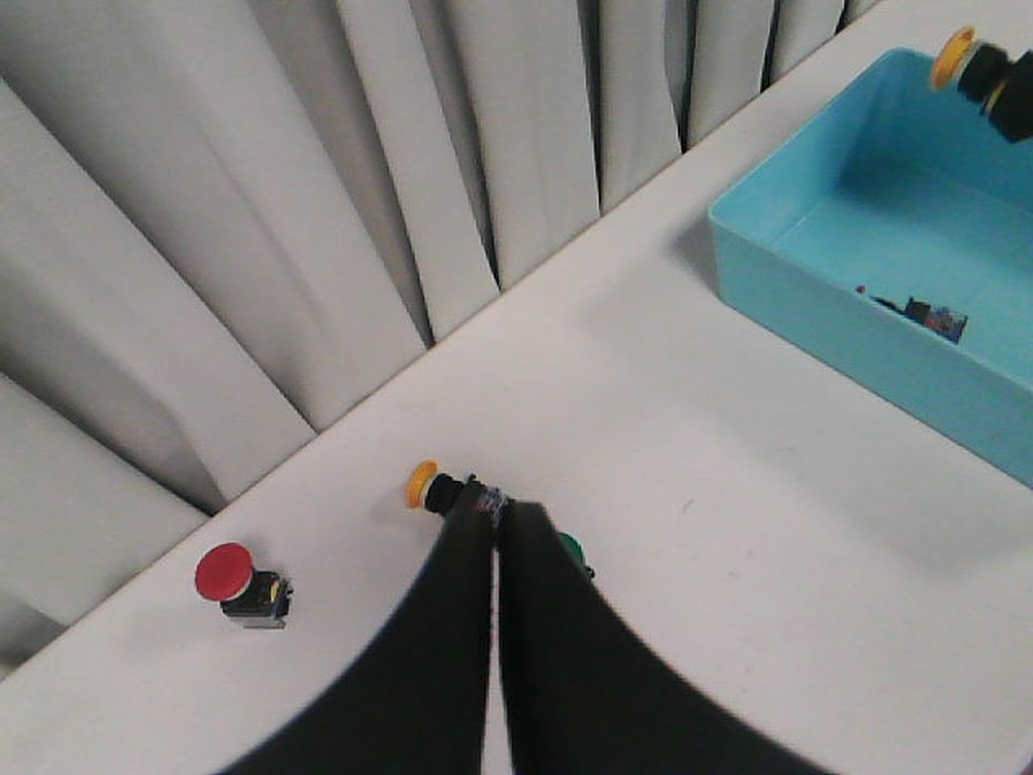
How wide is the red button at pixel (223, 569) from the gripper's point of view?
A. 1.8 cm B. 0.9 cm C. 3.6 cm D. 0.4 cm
C
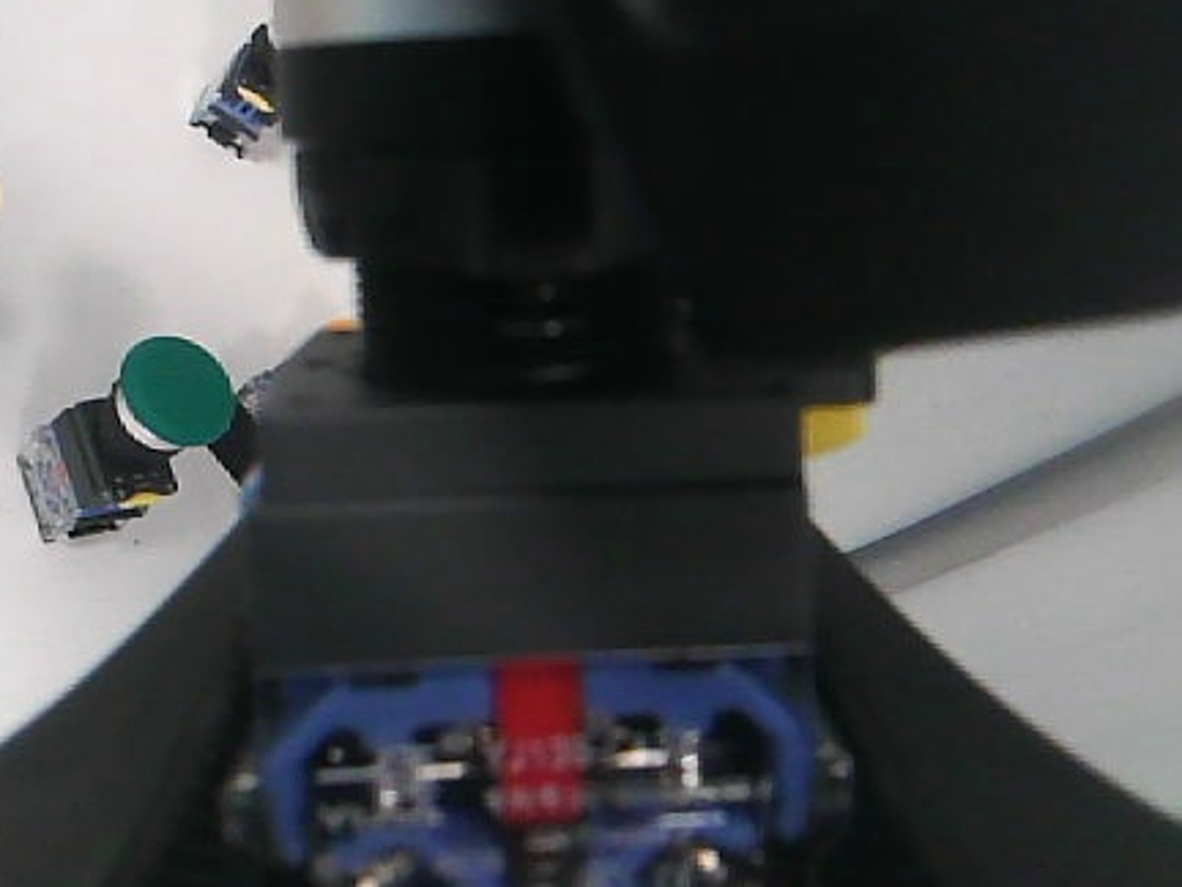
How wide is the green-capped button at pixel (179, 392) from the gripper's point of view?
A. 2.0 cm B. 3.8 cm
B
